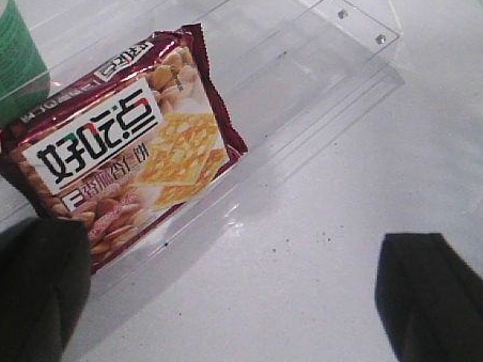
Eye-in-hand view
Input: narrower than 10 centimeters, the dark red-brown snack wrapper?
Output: Nope
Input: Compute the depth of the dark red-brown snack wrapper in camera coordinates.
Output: About 31.5 centimeters
